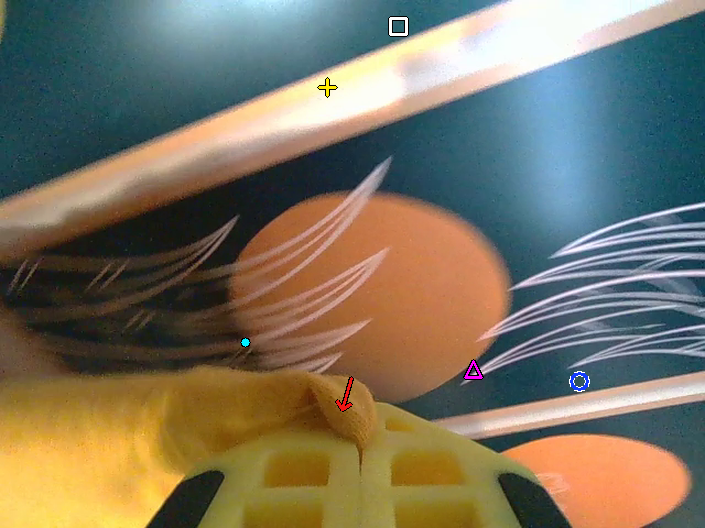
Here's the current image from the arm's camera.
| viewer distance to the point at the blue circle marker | 40.4 cm |
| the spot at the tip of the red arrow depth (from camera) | 8.0 cm |
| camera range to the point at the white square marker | 24.4 cm |
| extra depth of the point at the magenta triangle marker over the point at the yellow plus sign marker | 13.7 cm |
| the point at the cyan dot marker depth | 39.6 cm |
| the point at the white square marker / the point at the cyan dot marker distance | 28.3 cm |
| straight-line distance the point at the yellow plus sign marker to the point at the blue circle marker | 34.4 cm |
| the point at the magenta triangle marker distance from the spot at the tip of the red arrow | 34.8 cm |
